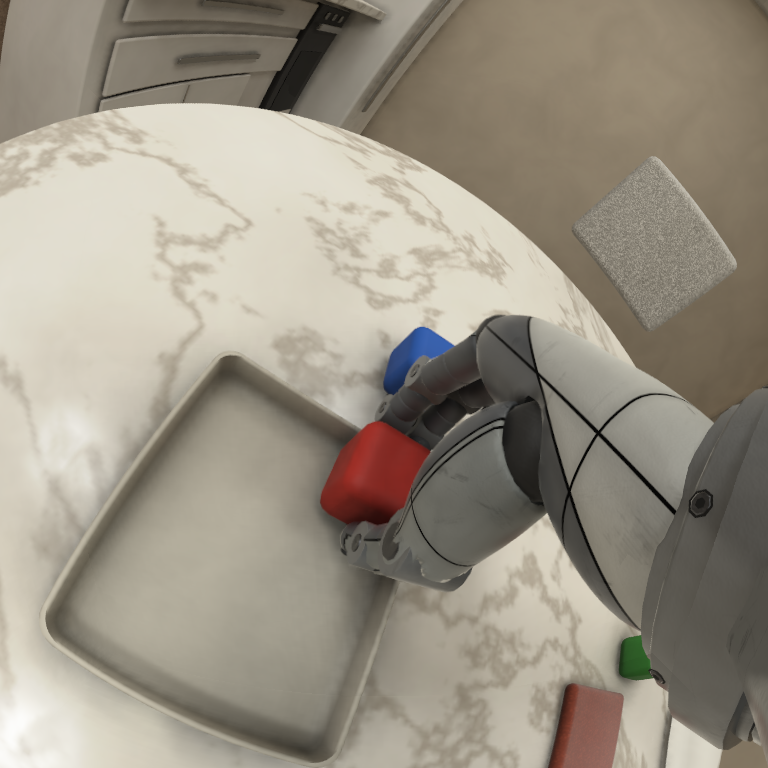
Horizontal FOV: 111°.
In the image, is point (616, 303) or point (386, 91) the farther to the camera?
point (616, 303)

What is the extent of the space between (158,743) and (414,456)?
169mm

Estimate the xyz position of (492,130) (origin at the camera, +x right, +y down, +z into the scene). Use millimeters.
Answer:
(668, -1561, 2044)

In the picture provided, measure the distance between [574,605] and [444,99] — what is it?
8.550 ft

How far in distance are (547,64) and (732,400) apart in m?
3.074

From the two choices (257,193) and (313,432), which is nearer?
(313,432)

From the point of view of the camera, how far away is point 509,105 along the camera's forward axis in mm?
1901

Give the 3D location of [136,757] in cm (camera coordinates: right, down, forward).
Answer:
(-9.6, 14.5, 8.3)

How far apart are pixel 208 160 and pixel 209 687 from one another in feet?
1.167

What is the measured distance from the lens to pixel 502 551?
0.243 meters

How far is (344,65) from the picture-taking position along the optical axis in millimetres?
1573

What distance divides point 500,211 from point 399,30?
1.348m

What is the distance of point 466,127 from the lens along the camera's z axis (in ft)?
6.832

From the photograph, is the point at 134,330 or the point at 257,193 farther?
the point at 257,193

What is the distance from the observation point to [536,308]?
48.1cm

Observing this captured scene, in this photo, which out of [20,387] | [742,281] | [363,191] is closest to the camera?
[20,387]

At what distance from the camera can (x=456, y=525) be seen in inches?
3.51

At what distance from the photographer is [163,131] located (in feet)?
0.865

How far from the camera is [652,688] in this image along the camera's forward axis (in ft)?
0.842

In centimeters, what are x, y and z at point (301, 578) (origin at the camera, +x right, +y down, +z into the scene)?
(-3.6, 8.4, 15.6)

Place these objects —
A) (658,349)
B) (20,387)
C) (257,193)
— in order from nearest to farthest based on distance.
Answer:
(20,387)
(257,193)
(658,349)

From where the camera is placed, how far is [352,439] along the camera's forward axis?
0.590ft

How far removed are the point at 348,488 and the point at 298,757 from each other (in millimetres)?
111
